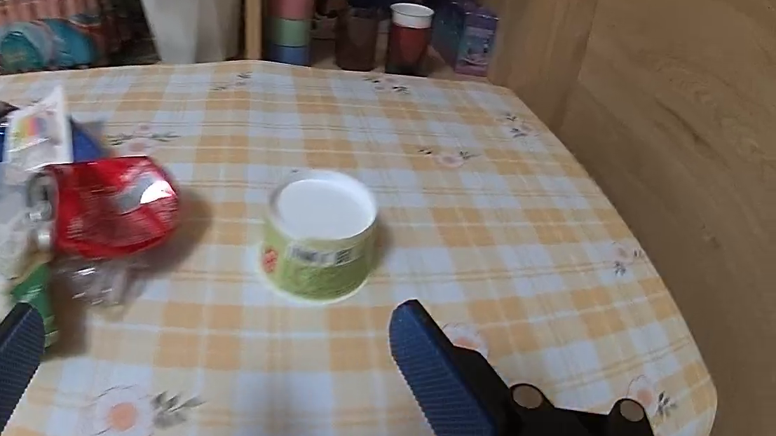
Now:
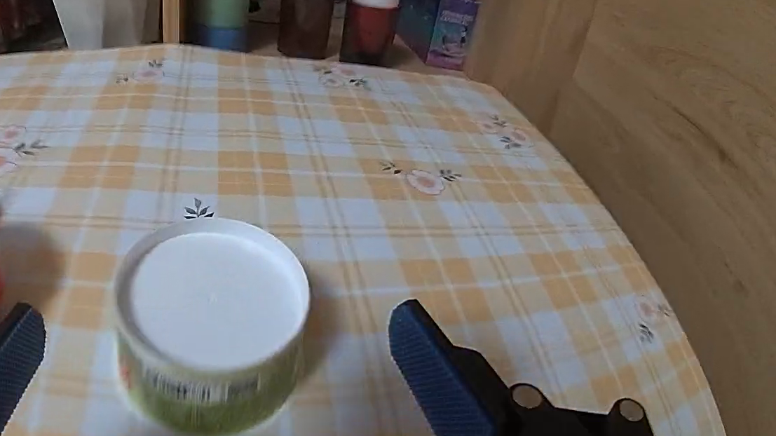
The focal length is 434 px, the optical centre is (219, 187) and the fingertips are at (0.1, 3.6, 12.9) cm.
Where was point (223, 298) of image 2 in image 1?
[329, 210]
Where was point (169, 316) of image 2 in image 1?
[301, 218]
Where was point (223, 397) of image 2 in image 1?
[333, 260]
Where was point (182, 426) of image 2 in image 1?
[305, 288]
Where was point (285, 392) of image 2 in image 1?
[363, 273]
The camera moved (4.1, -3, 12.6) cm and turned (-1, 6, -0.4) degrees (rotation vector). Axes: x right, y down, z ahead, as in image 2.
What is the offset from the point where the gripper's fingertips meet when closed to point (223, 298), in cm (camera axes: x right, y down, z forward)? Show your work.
Match in image 1: (329, 210)
Lens distortion: small
With the camera's turn undone = (329, 210) rotated by (1, -6, 0.4) degrees = (282, 203)
Parallax in y = 203 - 298 = -95 px
Pixels from centre = 203 - 187 = 16 px
Depth = (focal length * move down - pixels from centre * move ahead) / parallax = (434 * (-3) - 16 * 12.6) / (-95) = (-1302 - 201.6) / (-95) = -1503.6 / (-95) = 15.8 cm
Right of the camera = (x - centre x) * depth / focal length = (223 - 219) * 15.8 / 434 = 0.1 cm
Down from the camera = (y - centre y) * depth / focal length = (298 - 187) * 15.8 / 434 = 4.0 cm
From the fingertips = (right, down, depth) - fingertips = (0.1, 4.0, 15.8) - (0.1, 3.6, 12.9) = (0.0, 0.4, 2.9) cm
Between the fingers? no
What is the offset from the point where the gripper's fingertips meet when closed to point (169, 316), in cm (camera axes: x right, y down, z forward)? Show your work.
Match in image 1: (301, 218)
Lens distortion: small
With the camera's turn undone = (301, 218) rotated by (1, -6, 0.4) degrees = (254, 210)
Parallax in y = 210 - 316 = -106 px
Pixels from centre = 210 - 187 = 23 px
Depth = (focal length * move down - pixels from centre * move ahead) / parallax = (434 * (-3) - 23 * 12.6) / (-106) = (-1302 - 289.8) / (-106) = -1591.8 / (-106) = 15.0 cm
Right of the camera ~ -1.8 cm
Down from the camera ~ 4.6 cm
From the fingertips = (right, down, depth) - fingertips = (-1.8, 4.6, 15.0) - (0.1, 3.6, 12.9) = (-1.9, 1.0, 2.1) cm
Between the fingers? no
